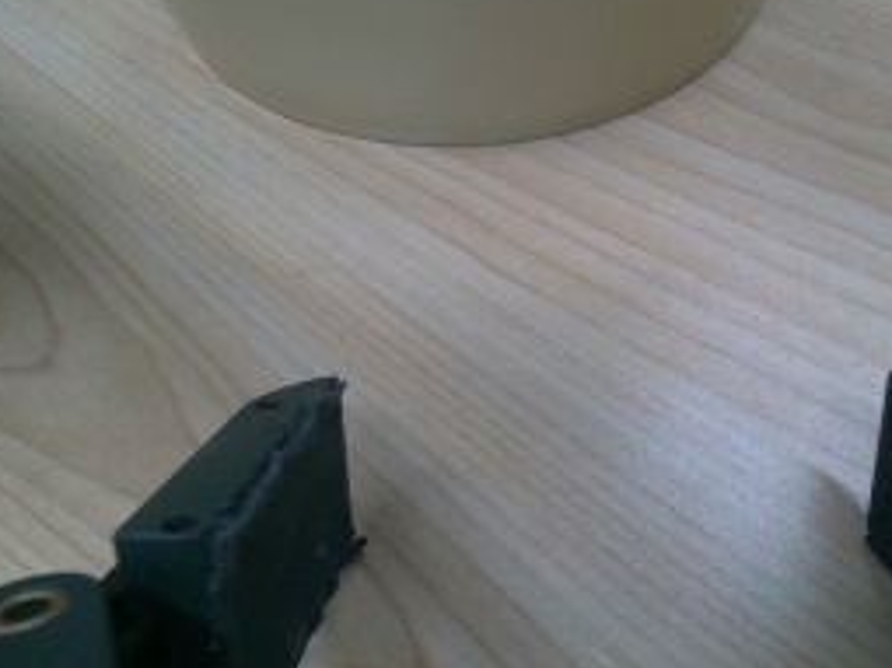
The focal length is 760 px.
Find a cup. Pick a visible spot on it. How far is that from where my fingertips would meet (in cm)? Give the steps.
Where the fingertips would meet: pixel (608, 411), depth ≈ 11.2 cm
Cup: pixel (407, 43), depth ≈ 12.2 cm
Ahead = object depth − fingertip depth = 12.2 − 11.2 = 1.0 cm
Right of the fingertips ≈ -3.1 cm
Down from the fingertips ≈ -5.8 cm
Distance = √(ahead² + right² + down²) = √(1.0² + (-3.1)² + (-5.8)²) = 6.7 cm
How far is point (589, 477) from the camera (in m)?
0.108
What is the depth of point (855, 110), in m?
0.144
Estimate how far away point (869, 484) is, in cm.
10.7
